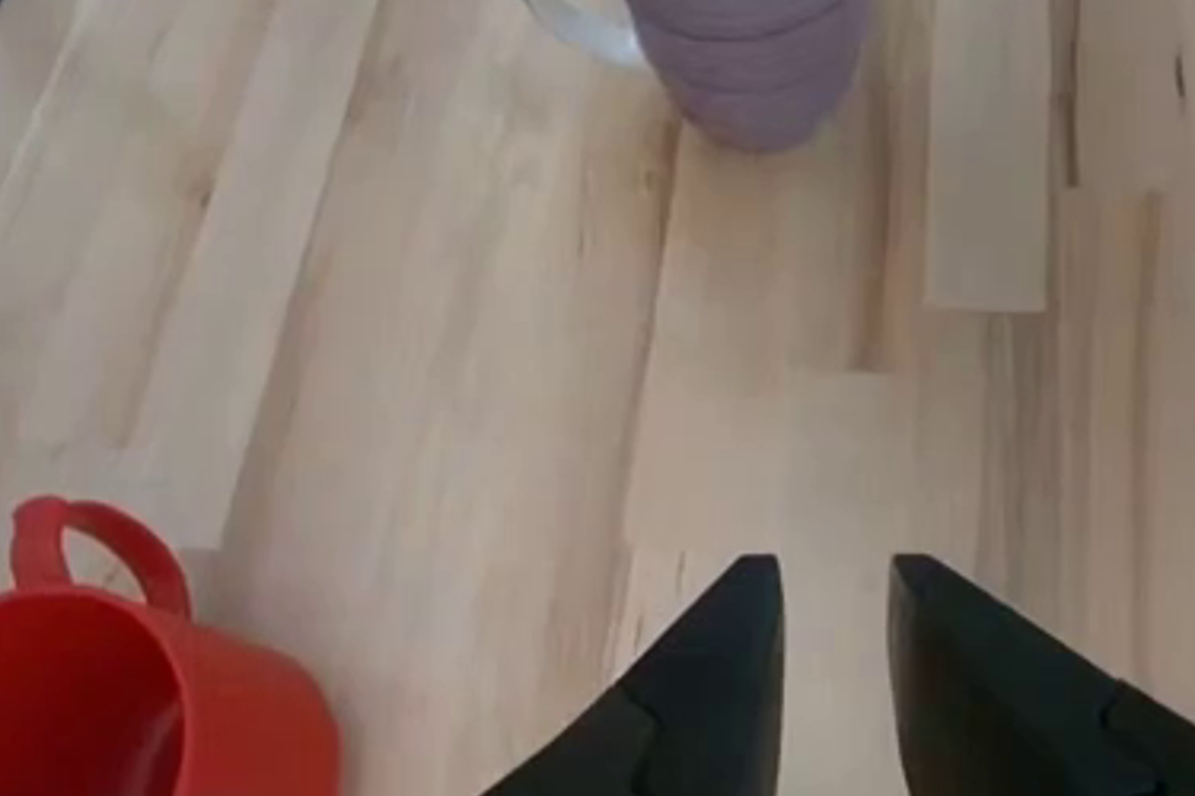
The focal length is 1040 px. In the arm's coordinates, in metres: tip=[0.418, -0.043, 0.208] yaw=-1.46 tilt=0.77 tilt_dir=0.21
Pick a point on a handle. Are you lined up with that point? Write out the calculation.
Handle: at (46, 517)
Where the gripper would land, going straight down: (860, 768)
Offset right in the picture ≈ -0.213 m
Offset up in the picture ≈ 0.058 m
Picture right, in the arm's axes = (cos(yaw), sin(yaw)) = (cos(-1.46), sin(-1.46)) = (0.111, -0.994)
Picture up, in the arm's axes = (-sin(yaw), cos(yaw)) = (0.994, 0.111)
Move = offset right × picture right + offset up × picture up = -0.213 × (0.111, -0.994) + 0.058 × (0.994, 0.111) = (0.034, 0.218) m
New position = tip + move = (0.418, -0.043) + (0.034, 0.218) = (0.452, 0.175) m
Distance to move = √(0.034² + 0.218²) = 0.221 m
Lined up (within 0.02 m)? 0.221 ≥ 0.02, so no
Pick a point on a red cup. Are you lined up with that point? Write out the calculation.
Red cup: at (74, 702)
Where the gripper would land, going straight down: (860, 768)
Offset right in the picture ≈ -0.219 m
Offset up in the picture ≈ 0.015 m
Picture right, in the arm's axes = (cos(yaw), sin(yaw)) = (cos(-1.46), sin(-1.46)) = (0.111, -0.994)
Picture up, in the arm's axes = (-sin(yaw), cos(yaw)) = (0.994, 0.111)
Move = offset right × picture right + offset up × picture up = -0.219 × (0.111, -0.994) + 0.015 × (0.994, 0.111) = (-0.009, 0.219) m
New position = tip + move = (0.418, -0.043) + (-0.009, 0.219) = (0.409, 0.176) m
Distance to move = √((-0.009)² + 0.219²) = 0.219 m
Lined up (within 0.02 m)? 0.219 ≥ 0.02, so no
